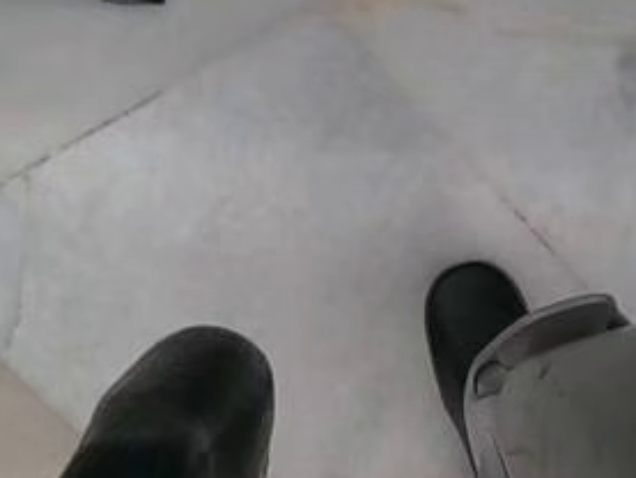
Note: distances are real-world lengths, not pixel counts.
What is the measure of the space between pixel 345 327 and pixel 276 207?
87 mm

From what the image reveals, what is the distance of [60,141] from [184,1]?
116mm

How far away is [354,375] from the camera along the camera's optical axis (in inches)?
23.77

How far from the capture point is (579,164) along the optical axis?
0.587 m

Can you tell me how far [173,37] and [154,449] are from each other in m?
0.558

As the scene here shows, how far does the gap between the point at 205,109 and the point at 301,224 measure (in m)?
0.092

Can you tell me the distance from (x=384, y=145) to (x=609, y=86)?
0.146m

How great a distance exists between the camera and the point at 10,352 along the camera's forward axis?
622mm

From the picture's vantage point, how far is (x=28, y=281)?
2.033ft

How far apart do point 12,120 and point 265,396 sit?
556mm

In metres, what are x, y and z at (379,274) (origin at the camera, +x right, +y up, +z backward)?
(0.041, -0.023, -0.601)

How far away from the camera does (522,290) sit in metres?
0.592

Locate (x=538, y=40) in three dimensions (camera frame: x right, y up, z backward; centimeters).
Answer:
(13.8, 12.3, -58.7)

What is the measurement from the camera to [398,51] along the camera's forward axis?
23.44 inches

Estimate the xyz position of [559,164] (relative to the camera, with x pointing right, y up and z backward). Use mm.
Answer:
(153, 47, -588)

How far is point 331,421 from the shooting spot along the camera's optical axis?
0.606 meters

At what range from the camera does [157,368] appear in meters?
0.092

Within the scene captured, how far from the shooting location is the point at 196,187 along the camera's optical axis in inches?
23.98
